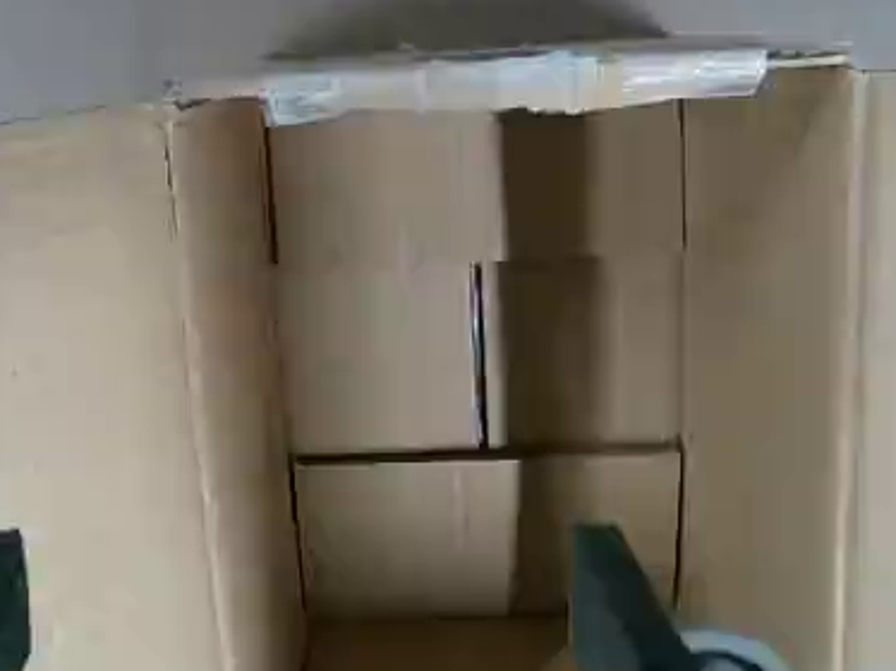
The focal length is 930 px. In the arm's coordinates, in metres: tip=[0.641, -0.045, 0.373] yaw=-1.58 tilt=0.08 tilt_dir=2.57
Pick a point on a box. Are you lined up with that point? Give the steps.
Box: pixel (92, 298)
Spot straight below the gripper: (372, 184)
Gap right in the image ≈ -0.084 m
Gap up in the image ≈ 0.000 m
Image right, in the arm's axes = (cos(yaw), sin(yaw)) = (cos(-1.58), sin(-1.58)) = (-0.009, -1.000)
Image up, in the arm's axes = (-sin(yaw), cos(yaw)) = (1.000, -0.009)
Move = gap right * image right + gap up * image up = -0.084 * (-0.009, -1.000) + 0.000 * (1.000, -0.009) = (0.001, 0.084) m
Target = tip + move = (0.641, -0.045) + (0.001, 0.084) = (0.642, 0.039) m
Distance to move = sqrt(0.001^2 + 0.084^2) = 0.084 m
Lined up (within 0.02 m)? 0.084 >= 0.02, so no
